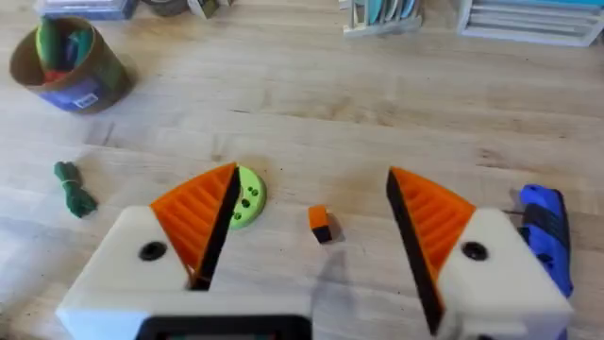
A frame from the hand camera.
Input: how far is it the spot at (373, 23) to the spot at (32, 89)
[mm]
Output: Around 526 millimetres.
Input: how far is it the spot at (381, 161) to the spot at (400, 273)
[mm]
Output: Around 151 millimetres.
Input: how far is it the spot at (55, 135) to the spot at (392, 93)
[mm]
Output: Around 562 millimetres.
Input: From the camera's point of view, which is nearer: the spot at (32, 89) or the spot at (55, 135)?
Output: The spot at (32, 89).
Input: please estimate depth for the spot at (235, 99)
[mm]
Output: Around 561 millimetres.
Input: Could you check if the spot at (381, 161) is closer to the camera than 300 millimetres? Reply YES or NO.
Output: NO.
